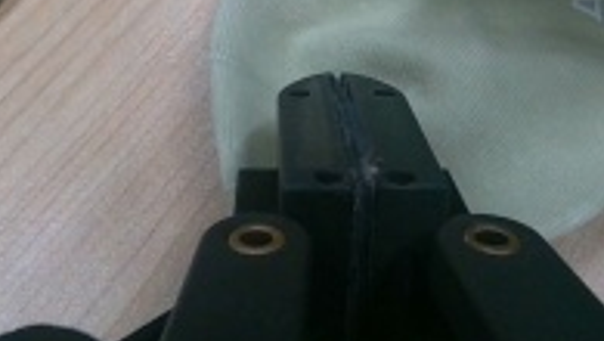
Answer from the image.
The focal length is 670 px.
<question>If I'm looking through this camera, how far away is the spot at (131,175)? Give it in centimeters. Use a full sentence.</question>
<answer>From the viewpoint of this photo, the spot at (131,175) is 11.6 centimeters away.</answer>
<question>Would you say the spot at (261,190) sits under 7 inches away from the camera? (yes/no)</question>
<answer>yes</answer>
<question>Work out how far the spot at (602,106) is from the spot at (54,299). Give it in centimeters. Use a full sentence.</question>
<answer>Taking depth into account, the spot at (602,106) and the spot at (54,299) are 8.9 centimeters apart.</answer>
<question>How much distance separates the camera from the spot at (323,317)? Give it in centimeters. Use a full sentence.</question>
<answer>In this image, the depth of the spot at (323,317) is roughly 7.8 centimeters.</answer>
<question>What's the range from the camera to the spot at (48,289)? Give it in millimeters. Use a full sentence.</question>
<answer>The spot at (48,289) has a depth from the camera of 109 millimeters.</answer>
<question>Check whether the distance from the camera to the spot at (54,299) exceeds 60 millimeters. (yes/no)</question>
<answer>yes</answer>
